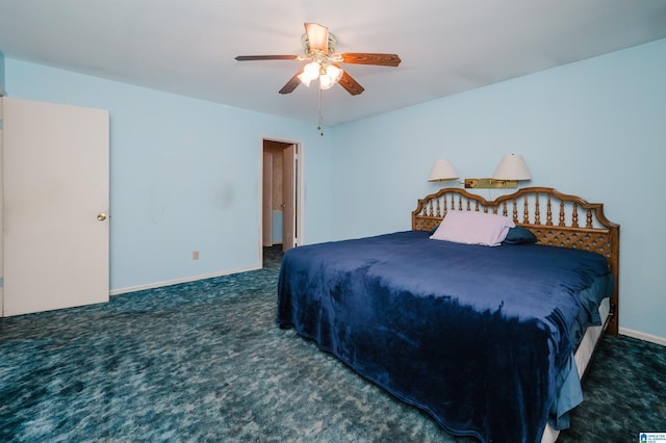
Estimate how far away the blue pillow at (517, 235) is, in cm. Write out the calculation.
Opposite edges: (502, 241), (537, 241)
Actual size: about 32.4 cm
Size in pixels = 537 - 502 = 35 px
Focal length: about 300 px
Depth = focal length * actual size / size in pixels = 300 * 32.4 / 35 = 277.7 cm
